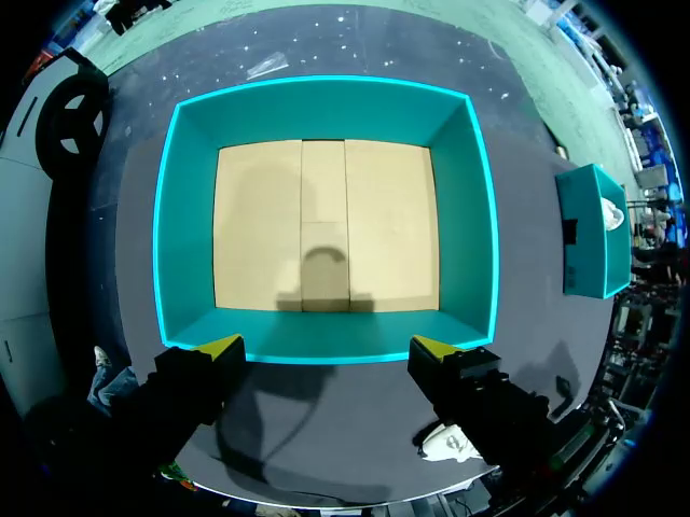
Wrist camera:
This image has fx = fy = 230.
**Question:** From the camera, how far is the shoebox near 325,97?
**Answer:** 226mm

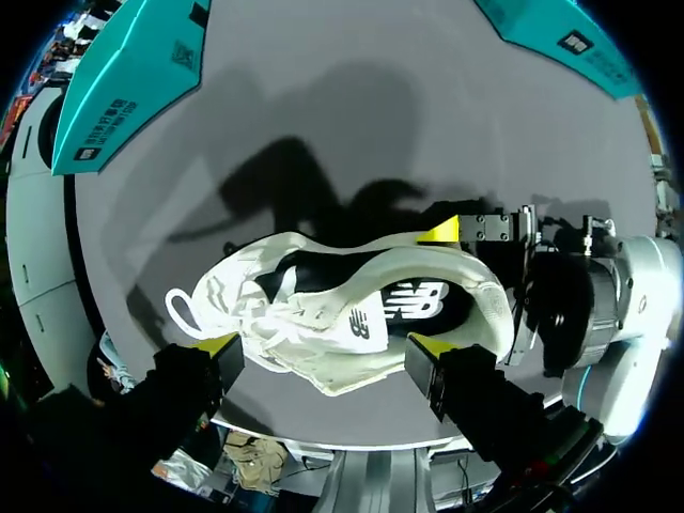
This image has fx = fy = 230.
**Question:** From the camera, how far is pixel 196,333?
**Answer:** 288mm

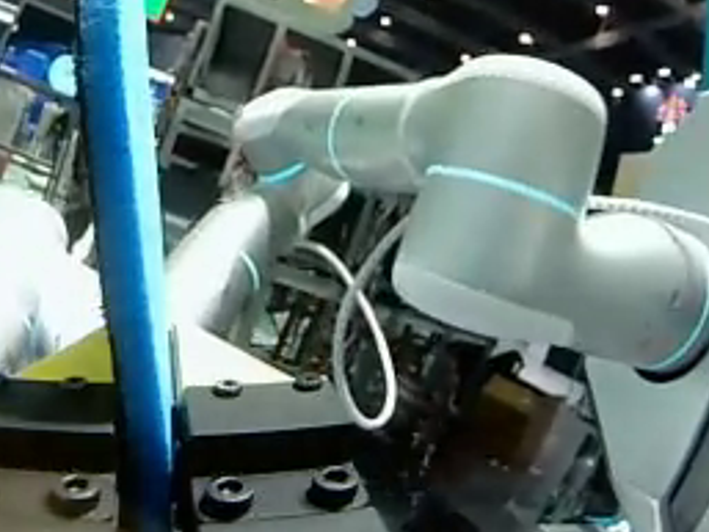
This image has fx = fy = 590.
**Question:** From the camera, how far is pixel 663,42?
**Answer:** 6367mm

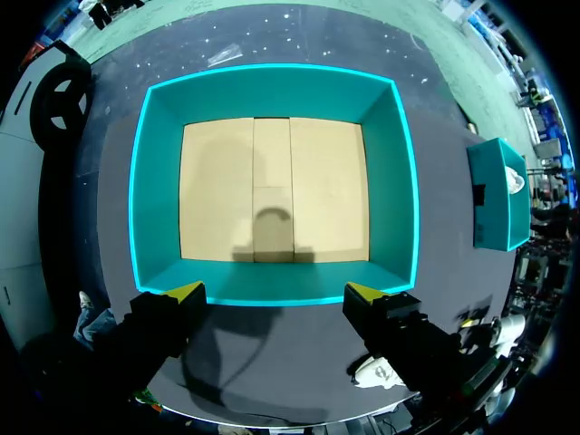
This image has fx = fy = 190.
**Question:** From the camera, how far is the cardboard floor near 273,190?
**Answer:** 328mm

